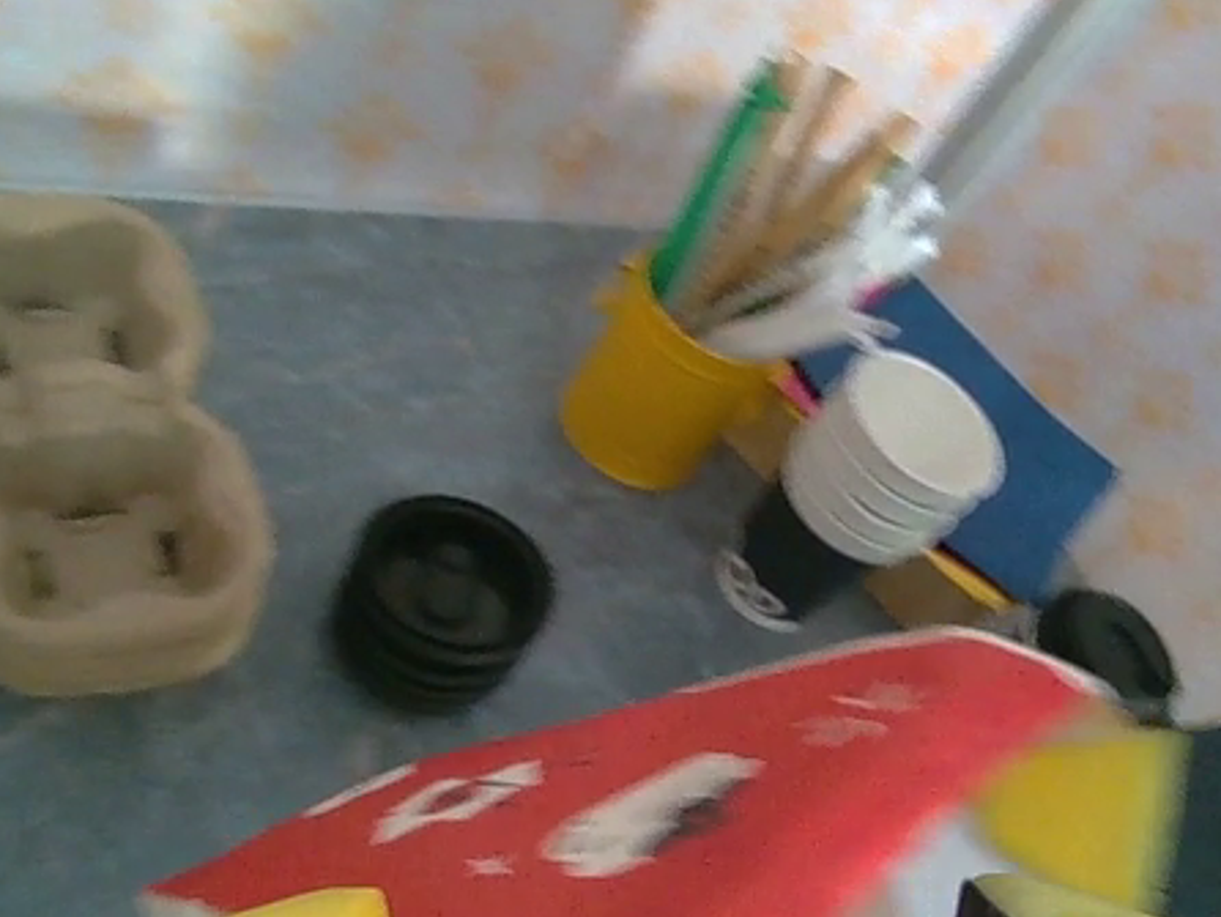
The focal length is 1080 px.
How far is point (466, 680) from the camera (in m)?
0.459
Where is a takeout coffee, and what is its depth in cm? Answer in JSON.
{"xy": [869, 474], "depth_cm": 51.1}
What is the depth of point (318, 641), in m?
0.497
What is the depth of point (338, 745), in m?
0.473
